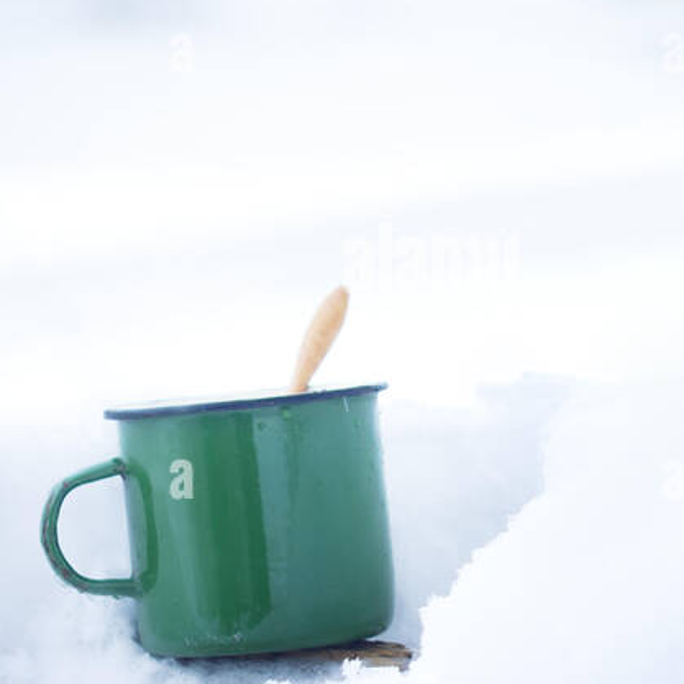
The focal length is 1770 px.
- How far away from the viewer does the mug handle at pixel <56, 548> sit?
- The depth is 54.5 centimetres.
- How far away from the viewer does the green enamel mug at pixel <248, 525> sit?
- The depth is 53.6 centimetres.
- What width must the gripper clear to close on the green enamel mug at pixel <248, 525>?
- Maybe 7.6 centimetres.
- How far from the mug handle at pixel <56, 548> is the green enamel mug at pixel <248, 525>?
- Just about 6.1 centimetres.
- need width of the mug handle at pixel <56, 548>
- I'd put it at 3.3 centimetres.
